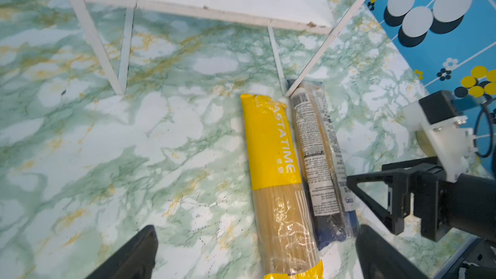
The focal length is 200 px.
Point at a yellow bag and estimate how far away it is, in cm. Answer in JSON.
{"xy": [292, 263], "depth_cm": 25.4}
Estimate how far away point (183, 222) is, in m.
0.269
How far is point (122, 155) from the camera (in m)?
0.280
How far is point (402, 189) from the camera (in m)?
0.213
